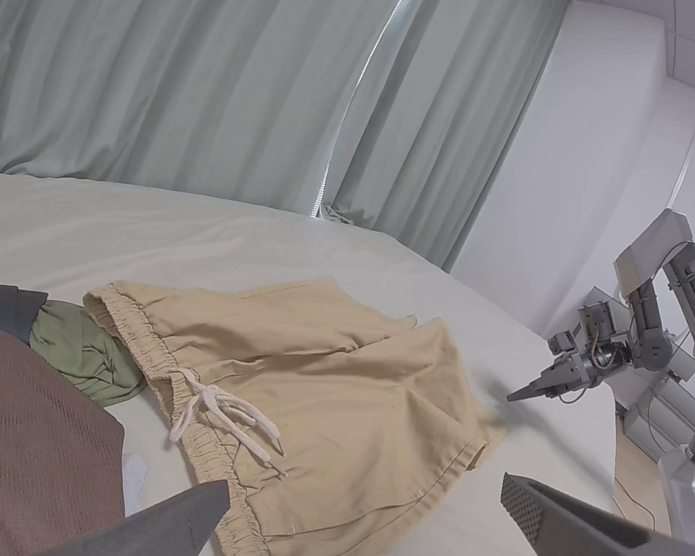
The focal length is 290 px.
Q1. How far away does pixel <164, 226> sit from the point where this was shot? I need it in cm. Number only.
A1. 62.9

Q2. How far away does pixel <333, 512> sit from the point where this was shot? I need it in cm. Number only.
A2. 18.0

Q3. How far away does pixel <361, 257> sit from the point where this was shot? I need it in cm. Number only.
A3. 102.4

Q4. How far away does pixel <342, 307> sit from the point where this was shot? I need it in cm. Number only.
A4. 54.8

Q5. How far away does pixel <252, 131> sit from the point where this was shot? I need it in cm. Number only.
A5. 112.0

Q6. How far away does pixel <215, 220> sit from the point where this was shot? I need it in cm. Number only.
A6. 81.2

